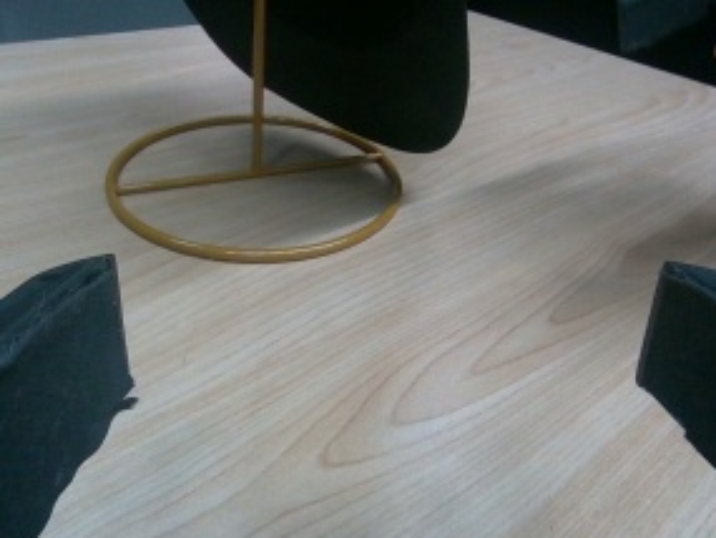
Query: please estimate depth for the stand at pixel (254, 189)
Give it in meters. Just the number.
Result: 0.291
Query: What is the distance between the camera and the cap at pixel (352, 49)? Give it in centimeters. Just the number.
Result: 24.2
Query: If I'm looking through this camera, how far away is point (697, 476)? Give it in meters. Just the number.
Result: 0.178
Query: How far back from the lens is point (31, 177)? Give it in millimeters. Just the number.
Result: 281
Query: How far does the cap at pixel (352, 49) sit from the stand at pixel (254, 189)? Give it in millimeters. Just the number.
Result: 91
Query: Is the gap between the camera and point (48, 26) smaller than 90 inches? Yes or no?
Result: yes
